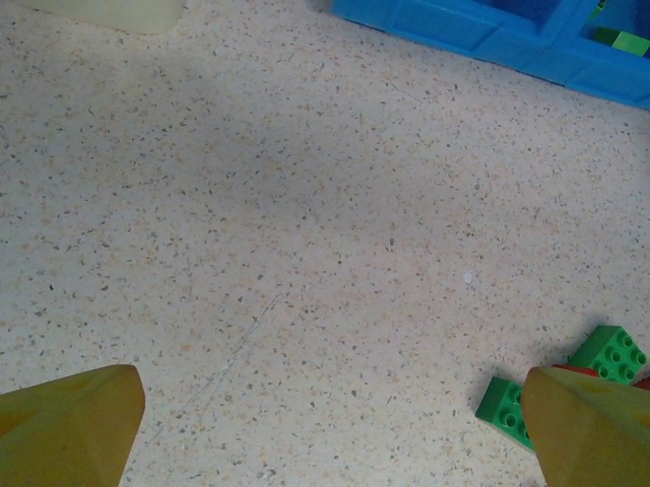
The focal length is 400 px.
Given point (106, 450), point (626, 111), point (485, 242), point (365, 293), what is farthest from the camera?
point (626, 111)

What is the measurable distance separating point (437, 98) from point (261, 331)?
0.220 metres

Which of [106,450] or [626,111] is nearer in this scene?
[106,450]

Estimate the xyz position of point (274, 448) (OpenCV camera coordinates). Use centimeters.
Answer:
(-3.1, 12.6, 23.9)

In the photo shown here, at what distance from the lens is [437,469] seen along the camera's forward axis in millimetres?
260

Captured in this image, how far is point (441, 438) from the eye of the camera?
0.264 m

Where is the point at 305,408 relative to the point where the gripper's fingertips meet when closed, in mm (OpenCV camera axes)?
(-14, 70, 155)

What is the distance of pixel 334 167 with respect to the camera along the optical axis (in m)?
0.280

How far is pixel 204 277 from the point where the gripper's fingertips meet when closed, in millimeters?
173

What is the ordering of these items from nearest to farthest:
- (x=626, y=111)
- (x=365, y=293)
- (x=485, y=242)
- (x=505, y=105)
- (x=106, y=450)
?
(x=106, y=450)
(x=365, y=293)
(x=485, y=242)
(x=505, y=105)
(x=626, y=111)

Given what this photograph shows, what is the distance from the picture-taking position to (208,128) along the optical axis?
264 millimetres

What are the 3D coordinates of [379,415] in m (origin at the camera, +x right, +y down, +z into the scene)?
(0.036, 0.113, 0.257)

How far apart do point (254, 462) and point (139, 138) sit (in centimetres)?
21.4

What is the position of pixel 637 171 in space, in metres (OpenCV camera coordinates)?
(0.275, -0.063, 0.344)

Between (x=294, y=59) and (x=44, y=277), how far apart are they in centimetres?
21.7

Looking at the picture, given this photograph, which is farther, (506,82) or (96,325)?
(506,82)

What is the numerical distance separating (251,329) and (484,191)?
20.2 centimetres

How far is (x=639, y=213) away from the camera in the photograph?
33.7 cm

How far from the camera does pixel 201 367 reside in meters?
0.238

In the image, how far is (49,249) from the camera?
0.230 meters

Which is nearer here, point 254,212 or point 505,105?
point 254,212

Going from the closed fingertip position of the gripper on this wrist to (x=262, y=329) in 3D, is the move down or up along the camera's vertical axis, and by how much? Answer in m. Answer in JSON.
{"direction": "down", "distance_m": 0.020}

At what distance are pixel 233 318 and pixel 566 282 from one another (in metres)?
0.255

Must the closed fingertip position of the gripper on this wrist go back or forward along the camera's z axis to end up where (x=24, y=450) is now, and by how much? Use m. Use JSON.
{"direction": "back", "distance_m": 0.033}

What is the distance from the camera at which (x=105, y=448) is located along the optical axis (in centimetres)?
8.0

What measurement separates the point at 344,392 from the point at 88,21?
292 mm

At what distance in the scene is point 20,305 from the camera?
0.222m
